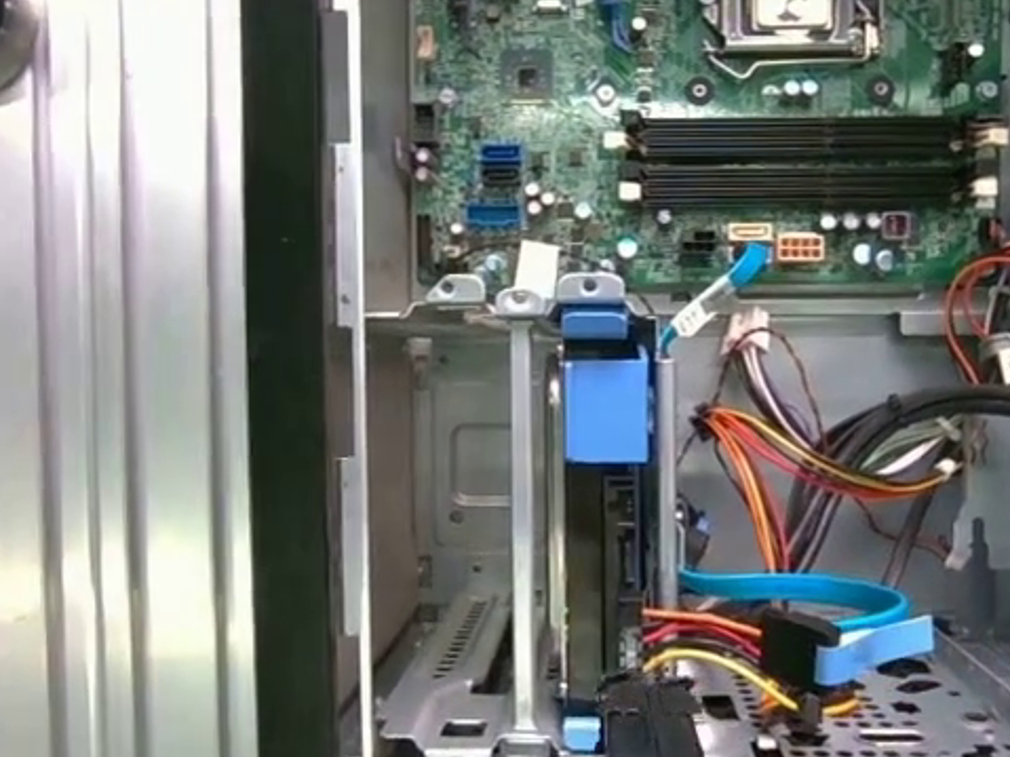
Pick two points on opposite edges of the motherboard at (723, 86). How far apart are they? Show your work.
Actual size ≈ 24.7 cm
Edges: (414, 86), (1002, 86)
Size in pixels = 1002 - 414 = 588 px
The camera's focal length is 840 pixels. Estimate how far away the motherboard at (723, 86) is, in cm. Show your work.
Distance from the camera = focal length · actual size / size in pixels = 840 · 24.7 / 588 = 35.3 cm
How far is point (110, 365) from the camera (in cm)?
38.0
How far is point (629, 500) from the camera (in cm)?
22.1
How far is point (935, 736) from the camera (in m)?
0.264
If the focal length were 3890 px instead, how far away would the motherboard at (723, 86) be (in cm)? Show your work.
Distance from the camera = focal length · actual size / size in pixels = 3890 · 24.7 / 588 = 163.4 cm
